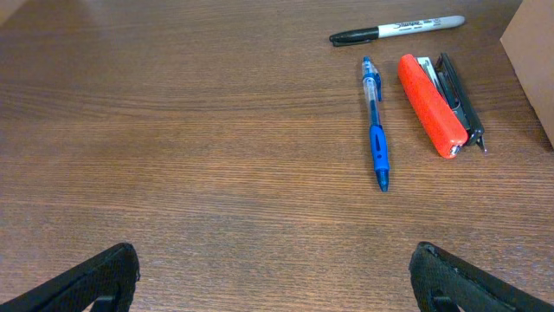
The lateral shift required before the jaws line up with the marker located at (360, 35) is 87 mm to the right.
The left-right offset of the box located at (528, 37) with respect to the end effector is 209 mm to the right.
Pointing the fingers straight at the blue pen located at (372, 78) calls for a shift of 88 mm to the right and 23 mm up.
The forward offset of the marker located at (360, 35) from the gripper's fingertips along the gripper's pointing direction is 251 mm.
To be level with the box located at (528, 37), the gripper must still advance 181 mm.
The along-axis distance from the fingertips to the blue pen works out to 194 mm.
In the camera picture, the jaws need to travel toward the box located at (528, 37) by going up.
